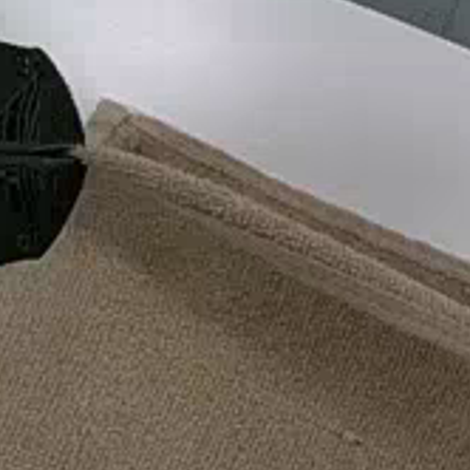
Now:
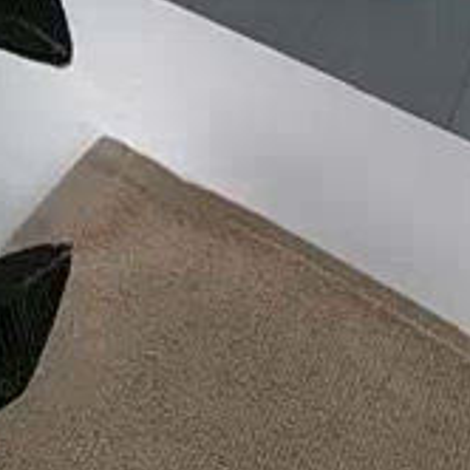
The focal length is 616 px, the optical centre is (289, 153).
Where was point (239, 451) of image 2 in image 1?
[243, 360]
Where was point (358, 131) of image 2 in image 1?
[344, 48]
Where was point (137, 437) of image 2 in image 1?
[152, 354]
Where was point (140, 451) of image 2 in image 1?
[155, 366]
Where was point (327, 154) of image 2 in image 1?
[314, 74]
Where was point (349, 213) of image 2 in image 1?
[338, 132]
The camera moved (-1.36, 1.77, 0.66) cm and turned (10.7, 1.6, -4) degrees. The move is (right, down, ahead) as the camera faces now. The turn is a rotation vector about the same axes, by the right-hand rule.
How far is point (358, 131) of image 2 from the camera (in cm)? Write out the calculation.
Match in image 1: (344, 48)
Lens distortion: small
With the camera's turn undone = (344, 48) rotated by (-10.7, -1.6, 4) degrees = (329, 167)
Shift in y = 167 - 131 = 36 px
Pixels from centre = 167 - 153 = 14 px
Depth = (focal length * move down - pixels from centre * move ahead) / shift = (616 * 1.77 - 14 * 0.66) / 36 = (1090.32 - 9.24) / 36 = 1081.08 / 36 = 30.0 cm
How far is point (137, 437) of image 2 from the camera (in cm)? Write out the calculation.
Match in image 1: (152, 354)
Lens distortion: small
With the camera's turn undone = (152, 354) rotated by (-10.7, -1.6, 4) degrees = (102, 481)
Shift in y = 481 - 437 = 44 px
Pixels from centre = 481 - 153 = 328 px
Depth = (focal length * move down - pixels from centre * move ahead) / shift = (616 * 1.77 - 328 * 0.66) / 44 = (1090.32 - 216.48) / 44 = 873.84 / 44 = 19.9 cm
